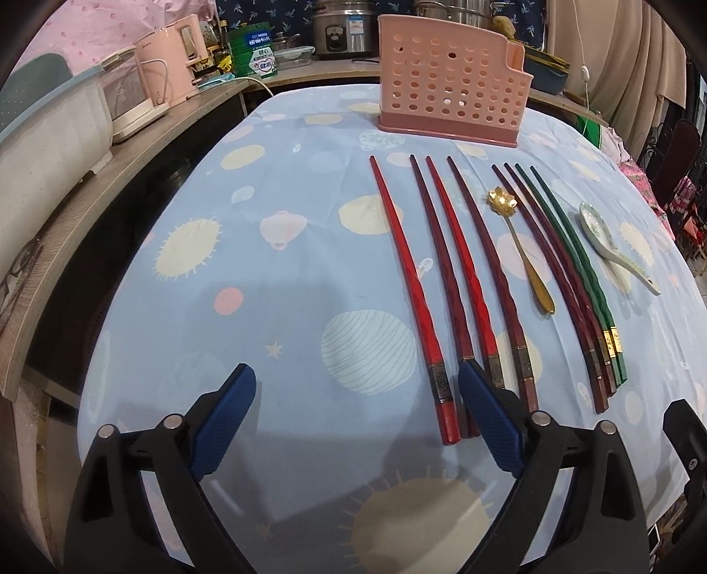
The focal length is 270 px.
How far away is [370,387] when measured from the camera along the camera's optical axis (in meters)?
0.122

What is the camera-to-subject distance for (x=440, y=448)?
0.102m

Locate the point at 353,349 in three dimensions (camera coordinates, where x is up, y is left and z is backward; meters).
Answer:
(-0.031, 0.001, -0.133)

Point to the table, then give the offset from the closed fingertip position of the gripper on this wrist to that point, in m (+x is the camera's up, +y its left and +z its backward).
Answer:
(274, 308), offset (0.022, 0.045, -0.018)

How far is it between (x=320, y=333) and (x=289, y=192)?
0.432 ft

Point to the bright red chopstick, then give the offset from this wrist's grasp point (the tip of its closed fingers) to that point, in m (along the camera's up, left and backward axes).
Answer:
[409, 282], offset (0.037, -0.032, -0.023)

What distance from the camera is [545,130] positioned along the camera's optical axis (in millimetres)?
333

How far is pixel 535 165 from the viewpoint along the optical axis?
0.242 metres

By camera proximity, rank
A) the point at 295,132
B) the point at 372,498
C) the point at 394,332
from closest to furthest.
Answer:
the point at 372,498 < the point at 394,332 < the point at 295,132

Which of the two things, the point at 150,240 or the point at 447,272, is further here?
the point at 150,240

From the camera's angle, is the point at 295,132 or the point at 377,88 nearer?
the point at 295,132

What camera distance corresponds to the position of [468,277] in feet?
0.504

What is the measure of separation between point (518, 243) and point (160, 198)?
641 millimetres

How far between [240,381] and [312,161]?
0.702 feet

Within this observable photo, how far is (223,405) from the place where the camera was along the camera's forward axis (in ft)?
0.265

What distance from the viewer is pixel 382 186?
8.21 inches

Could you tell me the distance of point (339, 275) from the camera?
0.526ft

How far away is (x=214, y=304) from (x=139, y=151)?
12.18 inches

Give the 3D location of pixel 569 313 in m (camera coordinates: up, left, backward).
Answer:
(-0.017, -0.140, -0.135)
